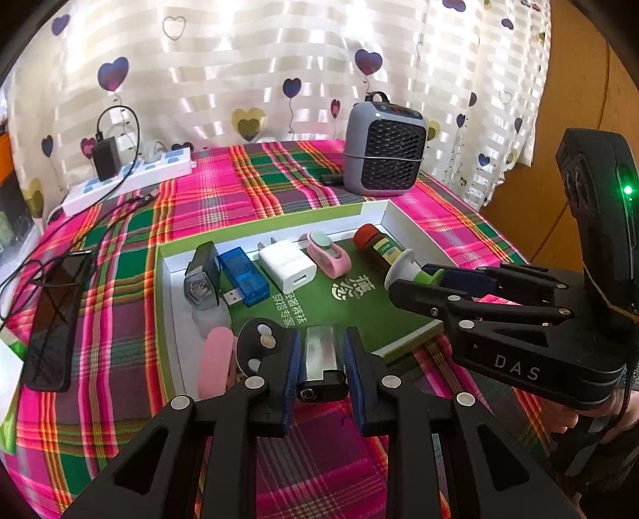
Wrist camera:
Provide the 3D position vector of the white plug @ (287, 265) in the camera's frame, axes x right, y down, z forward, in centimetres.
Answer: (-2.5, -0.4, 19.2)
